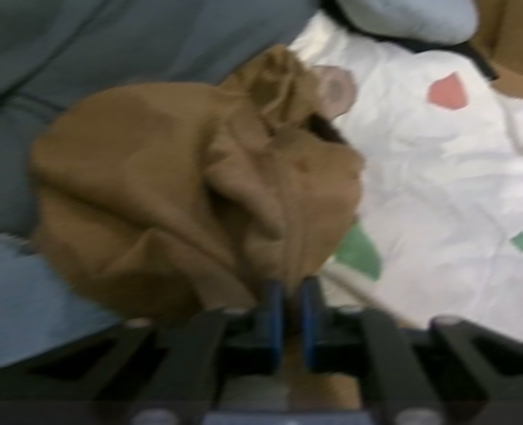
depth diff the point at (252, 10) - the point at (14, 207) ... 146 mm
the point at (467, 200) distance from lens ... 455 mm
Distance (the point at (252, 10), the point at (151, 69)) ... 157 mm
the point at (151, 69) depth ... 452 mm
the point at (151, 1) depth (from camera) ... 418 mm
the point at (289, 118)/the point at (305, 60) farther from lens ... the point at (305, 60)
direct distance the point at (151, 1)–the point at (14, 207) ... 252 mm
